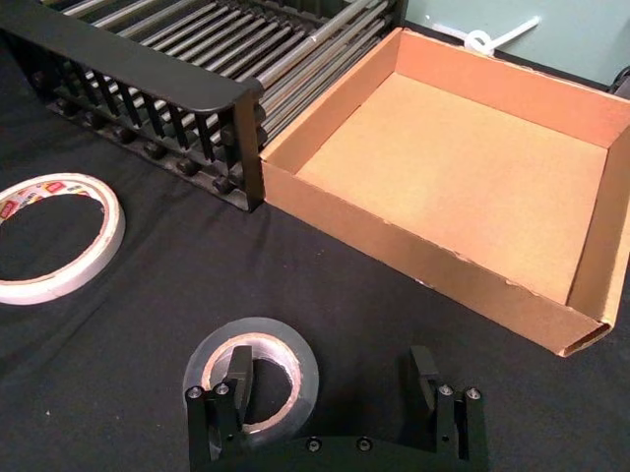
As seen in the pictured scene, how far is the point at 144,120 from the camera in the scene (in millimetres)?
278

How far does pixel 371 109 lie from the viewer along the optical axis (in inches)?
12.91

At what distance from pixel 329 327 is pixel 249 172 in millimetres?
102

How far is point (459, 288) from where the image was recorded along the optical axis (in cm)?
21.3

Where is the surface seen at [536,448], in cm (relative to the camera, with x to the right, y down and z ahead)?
(10.2, 9.6, 17.7)

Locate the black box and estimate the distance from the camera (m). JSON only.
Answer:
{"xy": [128, 64], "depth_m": 0.202}

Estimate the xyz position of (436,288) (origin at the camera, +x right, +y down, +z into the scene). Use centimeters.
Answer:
(6.9, 2.7, 22.4)

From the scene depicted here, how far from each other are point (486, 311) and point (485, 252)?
0.05 meters

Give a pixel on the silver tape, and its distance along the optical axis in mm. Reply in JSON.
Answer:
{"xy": [300, 345], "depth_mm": 193}

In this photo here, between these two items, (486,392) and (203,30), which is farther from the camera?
(203,30)

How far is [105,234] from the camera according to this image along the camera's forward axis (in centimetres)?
22.9

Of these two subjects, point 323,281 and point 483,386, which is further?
point 323,281

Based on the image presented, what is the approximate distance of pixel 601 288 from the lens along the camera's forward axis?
190 mm

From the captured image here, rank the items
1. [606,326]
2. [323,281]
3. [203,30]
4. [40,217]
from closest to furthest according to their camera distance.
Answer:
[606,326] < [323,281] < [40,217] < [203,30]

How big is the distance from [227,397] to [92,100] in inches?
9.79

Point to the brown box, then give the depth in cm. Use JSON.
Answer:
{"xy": [413, 252], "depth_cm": 21.4}

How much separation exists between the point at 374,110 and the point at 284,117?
10.6 centimetres

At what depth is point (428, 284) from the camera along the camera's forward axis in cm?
22.6

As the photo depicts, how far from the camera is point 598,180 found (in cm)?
28.4

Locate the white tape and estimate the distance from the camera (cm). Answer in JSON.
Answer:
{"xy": [108, 221], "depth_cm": 23.6}

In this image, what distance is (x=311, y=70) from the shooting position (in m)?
0.26
